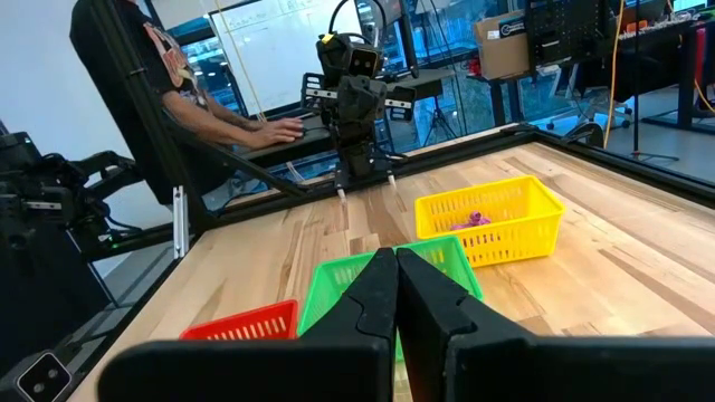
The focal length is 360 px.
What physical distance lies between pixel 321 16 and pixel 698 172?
2.840m

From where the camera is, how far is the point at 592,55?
212.5 cm

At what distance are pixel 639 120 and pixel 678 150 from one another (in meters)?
0.822

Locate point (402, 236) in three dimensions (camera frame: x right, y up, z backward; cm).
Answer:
(5.6, -5.2, -52.3)

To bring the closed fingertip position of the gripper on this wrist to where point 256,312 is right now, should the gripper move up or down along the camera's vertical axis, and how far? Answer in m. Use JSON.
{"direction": "down", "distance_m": 0.088}

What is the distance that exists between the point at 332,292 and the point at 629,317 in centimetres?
26.5

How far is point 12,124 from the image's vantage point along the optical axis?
2270 mm

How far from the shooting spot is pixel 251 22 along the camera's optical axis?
3.040 m

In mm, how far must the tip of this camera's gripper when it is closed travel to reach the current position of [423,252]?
278

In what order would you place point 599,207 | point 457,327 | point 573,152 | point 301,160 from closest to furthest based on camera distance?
point 457,327
point 599,207
point 573,152
point 301,160

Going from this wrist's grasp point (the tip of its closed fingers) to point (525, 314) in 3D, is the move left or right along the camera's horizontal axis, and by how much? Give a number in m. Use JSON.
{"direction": "right", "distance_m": 0.134}

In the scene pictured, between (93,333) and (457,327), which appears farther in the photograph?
(93,333)

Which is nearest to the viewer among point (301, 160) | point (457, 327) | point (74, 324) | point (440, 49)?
point (457, 327)

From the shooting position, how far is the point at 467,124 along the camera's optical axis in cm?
348.9

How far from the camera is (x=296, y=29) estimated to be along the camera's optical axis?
303.7 cm

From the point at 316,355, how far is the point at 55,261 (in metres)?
2.812

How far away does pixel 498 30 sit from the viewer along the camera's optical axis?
2170 millimetres

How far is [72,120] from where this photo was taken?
2.667 m

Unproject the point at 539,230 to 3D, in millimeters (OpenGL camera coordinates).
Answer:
(181, -32, -372)

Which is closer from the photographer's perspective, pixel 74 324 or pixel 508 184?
pixel 508 184

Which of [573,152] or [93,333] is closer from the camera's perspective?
[573,152]

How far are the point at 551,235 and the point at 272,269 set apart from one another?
372 millimetres

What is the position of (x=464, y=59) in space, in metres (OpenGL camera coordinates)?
(0.959, 1.346, -3.446)

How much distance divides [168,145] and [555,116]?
3481 millimetres

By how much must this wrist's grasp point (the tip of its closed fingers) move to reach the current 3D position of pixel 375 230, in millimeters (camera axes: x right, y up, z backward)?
(8, -29, -455)

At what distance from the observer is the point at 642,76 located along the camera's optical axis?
105.24 inches

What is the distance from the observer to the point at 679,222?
15.08 inches
